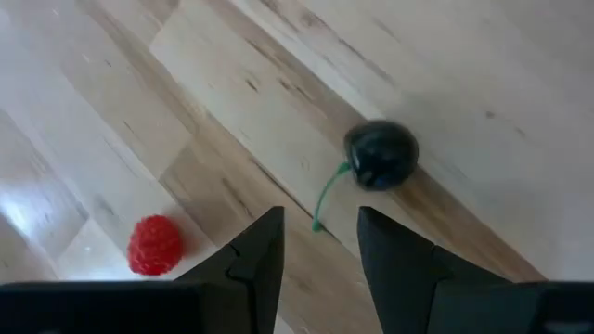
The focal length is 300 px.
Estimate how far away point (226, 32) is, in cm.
13.9
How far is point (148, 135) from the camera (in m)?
0.151
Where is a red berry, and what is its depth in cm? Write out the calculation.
Location: (155, 247)
Endpoints: (128, 245), (182, 245)
Span in pixels = 182 - 128 = 54 px
Real span: about 2.3 cm
Distance from the camera = focal length * real span / span in pixels = 300 * 2.3 / 54 = 12.8 cm
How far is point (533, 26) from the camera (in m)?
0.107
